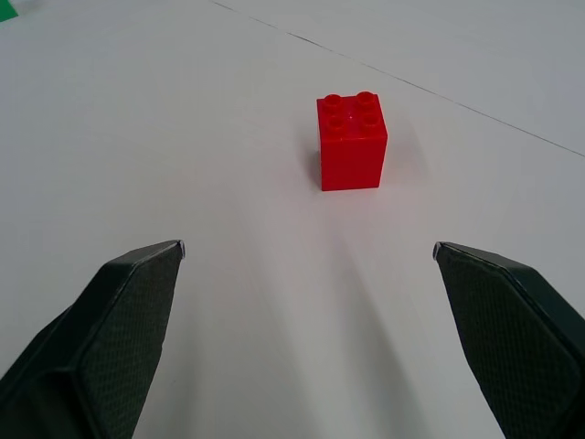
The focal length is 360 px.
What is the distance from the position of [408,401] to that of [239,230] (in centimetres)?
10.4

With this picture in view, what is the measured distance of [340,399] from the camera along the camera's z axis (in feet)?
0.431

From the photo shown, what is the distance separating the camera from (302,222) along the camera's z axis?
0.593ft

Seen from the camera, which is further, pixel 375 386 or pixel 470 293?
pixel 375 386

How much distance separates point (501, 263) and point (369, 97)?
0.380ft

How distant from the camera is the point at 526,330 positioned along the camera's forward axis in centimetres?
6.3

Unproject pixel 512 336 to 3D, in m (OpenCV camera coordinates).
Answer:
(0.042, 0.022, 0.067)

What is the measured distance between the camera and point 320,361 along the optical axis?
0.460ft

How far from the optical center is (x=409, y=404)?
12.6 centimetres

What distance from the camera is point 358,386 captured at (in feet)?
0.437

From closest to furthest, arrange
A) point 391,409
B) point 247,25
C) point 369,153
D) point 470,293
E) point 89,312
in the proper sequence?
point 89,312
point 470,293
point 391,409
point 369,153
point 247,25

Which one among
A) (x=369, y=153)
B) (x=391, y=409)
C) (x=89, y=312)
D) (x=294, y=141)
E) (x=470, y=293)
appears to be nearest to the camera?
(x=89, y=312)

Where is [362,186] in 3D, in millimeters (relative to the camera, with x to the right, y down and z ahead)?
(38, -17, 186)

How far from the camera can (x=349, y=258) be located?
16.6 cm

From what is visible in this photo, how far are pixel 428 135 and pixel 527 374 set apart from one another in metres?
0.166

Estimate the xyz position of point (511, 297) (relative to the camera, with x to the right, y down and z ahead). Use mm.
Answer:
(42, 15, 67)

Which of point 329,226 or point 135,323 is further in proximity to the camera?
point 329,226

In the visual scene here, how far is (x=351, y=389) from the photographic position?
13.3 centimetres

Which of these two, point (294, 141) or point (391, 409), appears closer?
point (391, 409)

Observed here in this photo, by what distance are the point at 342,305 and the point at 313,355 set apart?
24mm

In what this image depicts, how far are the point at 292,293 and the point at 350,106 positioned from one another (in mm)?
91

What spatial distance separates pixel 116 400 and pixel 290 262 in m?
0.110

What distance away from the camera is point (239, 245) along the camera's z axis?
0.175 metres
